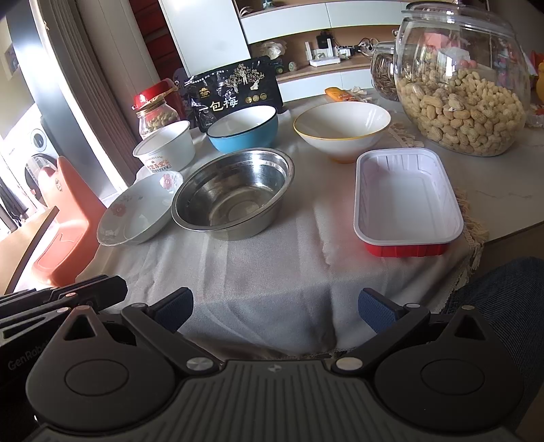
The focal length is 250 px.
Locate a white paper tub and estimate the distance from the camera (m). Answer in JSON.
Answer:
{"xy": [167, 146], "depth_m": 0.460}

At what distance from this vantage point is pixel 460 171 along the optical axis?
0.307 m

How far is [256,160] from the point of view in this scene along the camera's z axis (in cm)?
36.9

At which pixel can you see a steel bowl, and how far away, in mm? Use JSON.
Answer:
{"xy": [233, 192], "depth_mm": 396}

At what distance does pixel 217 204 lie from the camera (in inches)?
15.19

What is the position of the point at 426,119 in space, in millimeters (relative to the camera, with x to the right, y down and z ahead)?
(249, -179, 334)

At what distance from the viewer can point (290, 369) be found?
2.13 inches

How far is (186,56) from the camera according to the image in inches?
53.05

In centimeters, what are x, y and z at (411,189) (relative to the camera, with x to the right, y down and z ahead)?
(18.4, -5.3, 30.4)

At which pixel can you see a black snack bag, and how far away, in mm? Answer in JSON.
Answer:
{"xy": [235, 92], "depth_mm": 578}

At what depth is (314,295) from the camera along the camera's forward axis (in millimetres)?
257

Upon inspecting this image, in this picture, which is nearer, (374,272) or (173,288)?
(374,272)

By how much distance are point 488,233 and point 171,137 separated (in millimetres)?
652

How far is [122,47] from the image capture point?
1094 millimetres

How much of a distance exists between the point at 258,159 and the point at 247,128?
0.562 feet

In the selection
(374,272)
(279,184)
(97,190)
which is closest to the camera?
(374,272)

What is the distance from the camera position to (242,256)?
305mm

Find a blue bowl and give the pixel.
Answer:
(243, 128)

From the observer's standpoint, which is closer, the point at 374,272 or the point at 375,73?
the point at 374,272

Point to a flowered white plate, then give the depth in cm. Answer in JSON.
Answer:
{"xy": [139, 207], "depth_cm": 44.5}

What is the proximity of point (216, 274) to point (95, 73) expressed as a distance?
1717 millimetres

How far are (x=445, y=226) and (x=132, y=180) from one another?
5.564 ft
